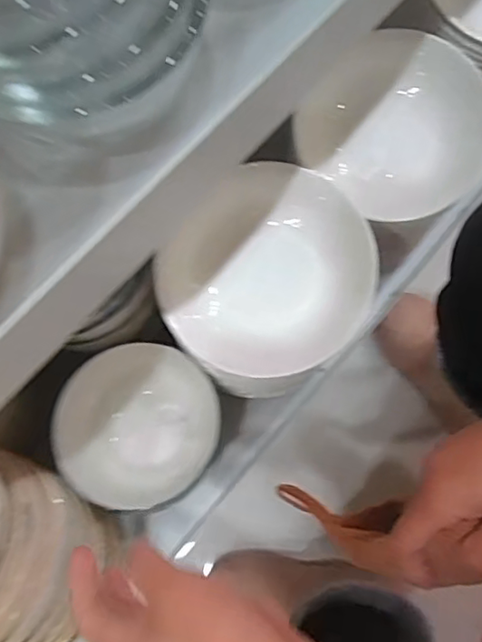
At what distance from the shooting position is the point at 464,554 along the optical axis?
0.338m

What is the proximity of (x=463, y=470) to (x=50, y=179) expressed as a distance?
0.277 metres

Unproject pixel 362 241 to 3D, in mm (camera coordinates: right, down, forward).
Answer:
(97, -64, 458)

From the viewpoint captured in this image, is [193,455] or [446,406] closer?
[193,455]

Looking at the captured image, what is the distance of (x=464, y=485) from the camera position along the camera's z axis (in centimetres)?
32.0

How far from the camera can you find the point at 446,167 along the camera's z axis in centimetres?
54.2

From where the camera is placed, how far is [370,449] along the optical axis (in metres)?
0.799

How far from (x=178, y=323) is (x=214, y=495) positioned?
10.54 inches

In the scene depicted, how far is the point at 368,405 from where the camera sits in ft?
2.659

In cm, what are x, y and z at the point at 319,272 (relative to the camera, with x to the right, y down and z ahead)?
(6.6, -4.2, 48.6)

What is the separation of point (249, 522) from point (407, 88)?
56.4cm

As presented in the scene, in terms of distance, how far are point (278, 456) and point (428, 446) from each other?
200 millimetres

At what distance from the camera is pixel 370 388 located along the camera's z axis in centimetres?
81.2

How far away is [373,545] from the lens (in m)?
0.381

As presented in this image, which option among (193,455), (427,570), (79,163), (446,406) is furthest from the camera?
(446,406)

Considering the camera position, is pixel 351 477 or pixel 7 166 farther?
pixel 351 477

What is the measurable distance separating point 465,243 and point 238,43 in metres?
0.239

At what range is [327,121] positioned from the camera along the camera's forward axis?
1.741 ft

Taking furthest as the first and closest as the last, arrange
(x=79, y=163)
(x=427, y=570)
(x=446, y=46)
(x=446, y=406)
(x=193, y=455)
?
(x=446, y=406)
(x=193, y=455)
(x=446, y=46)
(x=427, y=570)
(x=79, y=163)

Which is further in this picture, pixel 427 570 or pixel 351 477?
pixel 351 477

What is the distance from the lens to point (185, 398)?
623mm

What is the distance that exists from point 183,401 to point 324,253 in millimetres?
236

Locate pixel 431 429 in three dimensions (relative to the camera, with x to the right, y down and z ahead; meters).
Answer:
(0.258, 0.145, 0.792)
